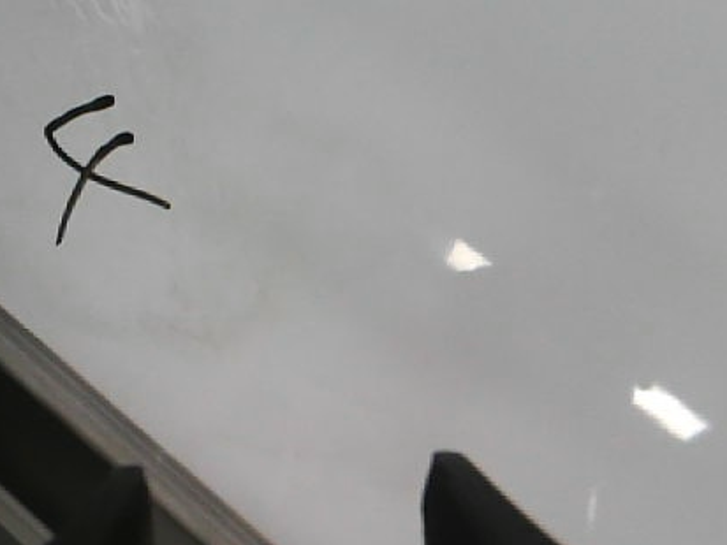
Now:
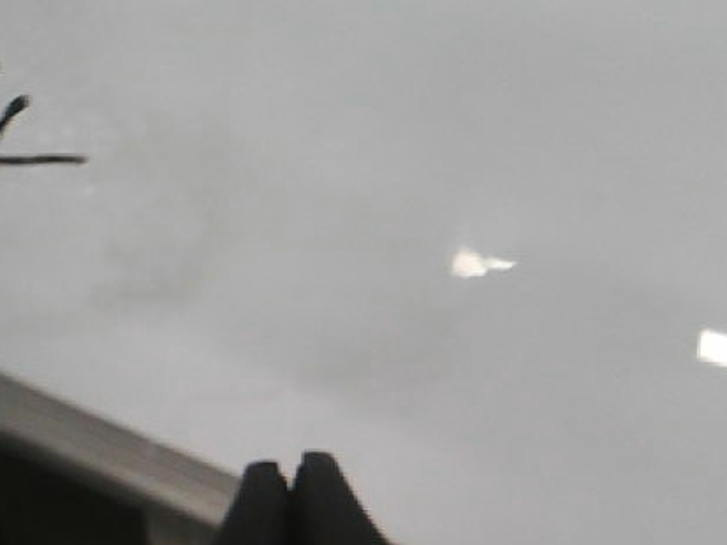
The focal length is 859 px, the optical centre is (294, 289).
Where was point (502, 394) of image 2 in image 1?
hidden
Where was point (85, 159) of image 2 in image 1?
[169, 205]
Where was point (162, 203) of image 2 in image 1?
[224, 264]
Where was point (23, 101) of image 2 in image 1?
[128, 137]
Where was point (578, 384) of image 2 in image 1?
hidden
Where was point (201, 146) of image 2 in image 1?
[271, 231]
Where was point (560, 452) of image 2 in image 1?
out of view
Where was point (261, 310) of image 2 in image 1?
[279, 378]
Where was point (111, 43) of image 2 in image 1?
[222, 118]
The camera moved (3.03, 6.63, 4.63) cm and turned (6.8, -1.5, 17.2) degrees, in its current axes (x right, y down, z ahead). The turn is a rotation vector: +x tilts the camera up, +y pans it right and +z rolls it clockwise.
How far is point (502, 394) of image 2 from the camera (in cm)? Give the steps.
Match in image 1: hidden, so can't triangulate
Depth by eye ~ 26.6 cm
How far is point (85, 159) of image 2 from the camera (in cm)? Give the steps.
Match in image 1: (169, 205)
Lens distortion: small
With the camera's turn undone = (169, 205) rotated by (-6.8, 1.5, -17.2) degrees = (188, 343)
Parallax in y = 343 - 159 = 184 px
Pixels from centre = 343 - 289 = 54 px
Depth = (focal length * move down - pixels from centre * move ahead) / parallax = (859 * 6.63 - 54 * 4.63) / 184 = (5695.17 - 250.02) / 184 = 5445.15 / 184 = 29.6 cm
